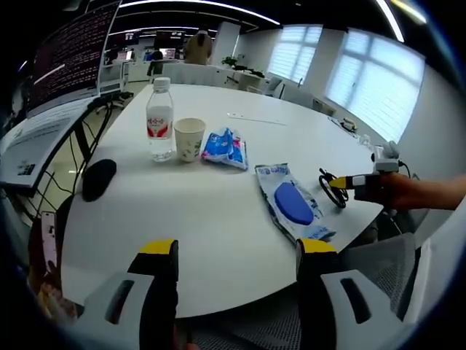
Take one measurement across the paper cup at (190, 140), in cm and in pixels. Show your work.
True span ≈ 5.4 cm
Edge pixels: (175, 140), (202, 140)
Span in pixels = 202 − 175 = 27 px
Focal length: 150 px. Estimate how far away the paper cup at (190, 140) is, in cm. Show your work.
Depth = focal length × true span / span in pixels = 150 × 5.4 / 27 = 30.0 cm
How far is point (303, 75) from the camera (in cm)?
269.6
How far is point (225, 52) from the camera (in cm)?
437.0
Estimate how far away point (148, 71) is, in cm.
190.6
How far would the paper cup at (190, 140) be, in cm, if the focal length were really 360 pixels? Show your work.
Depth = focal length × true span / span in pixels = 360 × 5.4 / 27 = 72.0 cm
